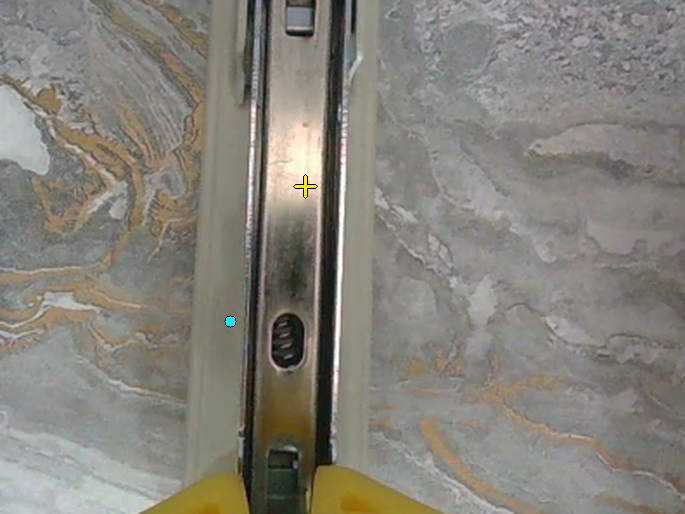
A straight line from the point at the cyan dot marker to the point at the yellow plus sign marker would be 38 millimeters long.
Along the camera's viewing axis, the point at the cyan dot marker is 133 millimeters out.
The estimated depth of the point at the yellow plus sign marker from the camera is 108 millimeters.
